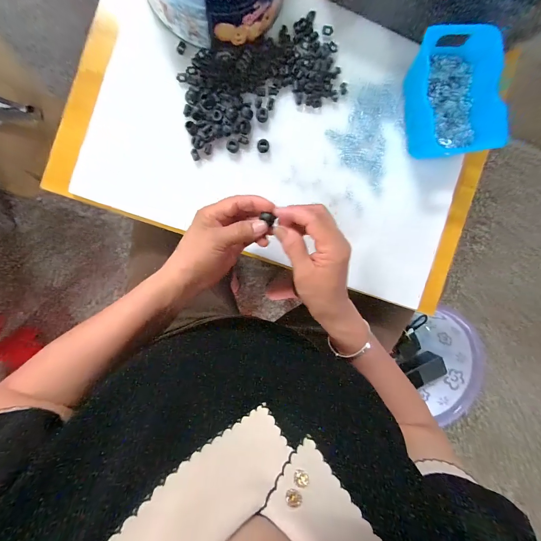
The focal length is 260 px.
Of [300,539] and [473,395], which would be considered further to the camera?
[473,395]

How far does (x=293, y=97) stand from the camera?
14.30 inches

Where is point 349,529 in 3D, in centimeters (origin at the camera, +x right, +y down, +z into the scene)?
(4.5, 14.8, 14.8)

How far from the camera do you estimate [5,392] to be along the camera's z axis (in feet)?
0.871

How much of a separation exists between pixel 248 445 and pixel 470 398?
715 mm

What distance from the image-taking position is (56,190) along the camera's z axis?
1.114ft

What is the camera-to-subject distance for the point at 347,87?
37.2cm

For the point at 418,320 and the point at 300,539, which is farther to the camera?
the point at 418,320

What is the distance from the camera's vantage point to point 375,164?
0.379 metres

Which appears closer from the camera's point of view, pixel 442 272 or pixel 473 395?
pixel 442 272

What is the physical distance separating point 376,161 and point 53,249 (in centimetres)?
96.9

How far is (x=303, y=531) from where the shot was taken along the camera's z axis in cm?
14.1

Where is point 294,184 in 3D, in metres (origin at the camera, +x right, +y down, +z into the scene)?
(0.035, -0.123, 0.372)

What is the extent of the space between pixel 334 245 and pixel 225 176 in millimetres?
204

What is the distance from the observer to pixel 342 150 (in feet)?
1.228

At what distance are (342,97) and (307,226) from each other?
247mm

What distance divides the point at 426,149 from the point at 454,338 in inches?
21.20

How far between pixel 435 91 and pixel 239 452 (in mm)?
481

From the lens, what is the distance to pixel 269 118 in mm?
363

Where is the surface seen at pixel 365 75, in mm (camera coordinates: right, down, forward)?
(138, -282, 376)

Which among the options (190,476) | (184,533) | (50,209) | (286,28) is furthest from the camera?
(50,209)

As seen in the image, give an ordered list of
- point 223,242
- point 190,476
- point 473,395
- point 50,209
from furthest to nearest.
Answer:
point 50,209, point 473,395, point 223,242, point 190,476

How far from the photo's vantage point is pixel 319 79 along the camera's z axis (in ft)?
1.205
